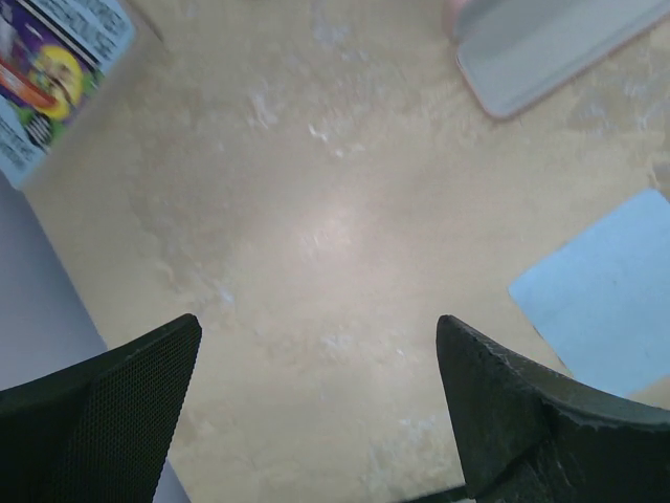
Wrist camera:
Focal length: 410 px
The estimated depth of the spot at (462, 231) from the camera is 34.2 centimetres.
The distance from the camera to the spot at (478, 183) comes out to 33.3 centimetres.
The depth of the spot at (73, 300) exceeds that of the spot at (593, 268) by 10.2 centimetres.
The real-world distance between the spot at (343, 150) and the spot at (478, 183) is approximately 11.6 centimetres.
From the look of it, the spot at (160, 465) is 11.5 centimetres from the camera.
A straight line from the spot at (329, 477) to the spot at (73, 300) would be 32.6 centimetres long.
